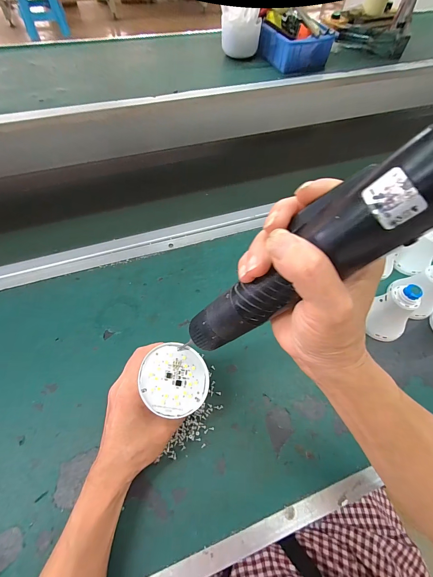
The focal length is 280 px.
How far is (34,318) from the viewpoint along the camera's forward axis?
38.0 cm

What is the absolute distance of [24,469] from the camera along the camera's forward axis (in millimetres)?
289

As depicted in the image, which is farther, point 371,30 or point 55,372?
point 371,30

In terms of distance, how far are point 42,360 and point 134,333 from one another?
0.114 meters

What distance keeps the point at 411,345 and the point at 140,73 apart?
1028 mm

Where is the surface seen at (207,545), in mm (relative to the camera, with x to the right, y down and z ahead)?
(-9, 243, 262)

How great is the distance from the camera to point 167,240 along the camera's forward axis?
0.458 m

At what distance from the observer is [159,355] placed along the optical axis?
0.260 metres

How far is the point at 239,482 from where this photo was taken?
291 millimetres

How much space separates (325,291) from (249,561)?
46.5 cm

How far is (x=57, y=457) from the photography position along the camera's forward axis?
29.6 centimetres

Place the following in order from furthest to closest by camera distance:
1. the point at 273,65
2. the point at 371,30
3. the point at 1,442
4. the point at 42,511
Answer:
1. the point at 371,30
2. the point at 273,65
3. the point at 1,442
4. the point at 42,511

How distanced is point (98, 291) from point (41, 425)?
0.580 feet

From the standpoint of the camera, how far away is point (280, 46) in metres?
0.794

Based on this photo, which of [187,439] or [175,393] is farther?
[187,439]

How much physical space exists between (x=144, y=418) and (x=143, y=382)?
3.4 cm

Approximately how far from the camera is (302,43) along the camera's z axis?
78.5cm

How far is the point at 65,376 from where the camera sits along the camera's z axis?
1.117ft

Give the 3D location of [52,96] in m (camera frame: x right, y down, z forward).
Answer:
(-0.410, -0.479, 0.694)

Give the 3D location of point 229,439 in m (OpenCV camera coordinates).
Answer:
(0.015, 0.170, 0.312)

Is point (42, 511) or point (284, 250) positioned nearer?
point (284, 250)

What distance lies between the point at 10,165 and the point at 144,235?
0.300m

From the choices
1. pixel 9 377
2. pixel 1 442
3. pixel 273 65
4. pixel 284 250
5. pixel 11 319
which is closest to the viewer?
pixel 284 250
